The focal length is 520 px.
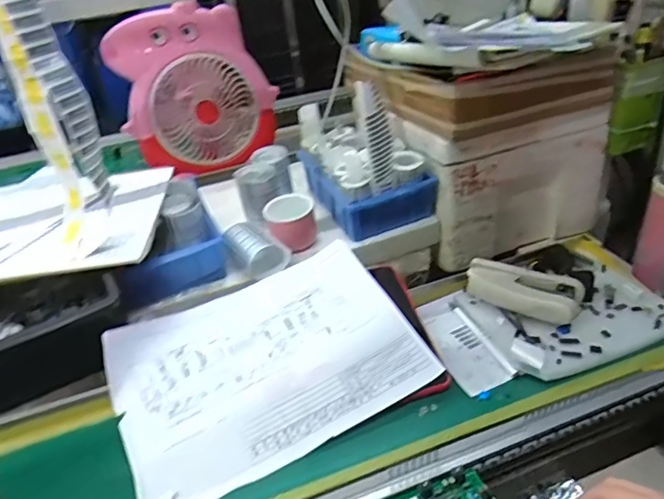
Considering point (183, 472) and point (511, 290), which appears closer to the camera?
point (183, 472)

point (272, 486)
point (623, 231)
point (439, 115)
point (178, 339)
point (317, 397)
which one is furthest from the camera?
point (623, 231)

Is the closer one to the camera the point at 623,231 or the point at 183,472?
the point at 183,472

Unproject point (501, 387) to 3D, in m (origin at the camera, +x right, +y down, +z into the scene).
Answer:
(0.161, 0.131, 0.492)

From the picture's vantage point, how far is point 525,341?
1.694 feet

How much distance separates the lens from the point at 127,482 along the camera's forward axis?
0.453m

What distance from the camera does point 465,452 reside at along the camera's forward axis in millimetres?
450

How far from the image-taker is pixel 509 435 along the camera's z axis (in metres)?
0.457

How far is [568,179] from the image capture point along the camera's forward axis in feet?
2.393

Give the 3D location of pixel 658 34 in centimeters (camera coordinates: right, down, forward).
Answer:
(41.5, -27.3, 65.8)

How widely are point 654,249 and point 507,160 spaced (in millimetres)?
214

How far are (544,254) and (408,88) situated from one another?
10.60 inches

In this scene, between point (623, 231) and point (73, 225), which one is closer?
point (73, 225)

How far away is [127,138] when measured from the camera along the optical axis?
863mm

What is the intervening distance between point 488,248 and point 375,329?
26.1 cm

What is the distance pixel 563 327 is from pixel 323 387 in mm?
258

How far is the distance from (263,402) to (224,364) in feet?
0.207

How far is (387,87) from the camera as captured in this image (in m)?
0.721

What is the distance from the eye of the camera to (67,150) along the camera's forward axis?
528 mm

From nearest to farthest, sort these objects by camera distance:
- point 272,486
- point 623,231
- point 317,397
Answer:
point 272,486
point 317,397
point 623,231

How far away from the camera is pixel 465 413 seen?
19.04 inches

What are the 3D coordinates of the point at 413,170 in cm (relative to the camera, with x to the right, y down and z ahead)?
(10.2, -9.9, 64.5)

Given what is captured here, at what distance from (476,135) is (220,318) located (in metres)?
0.376
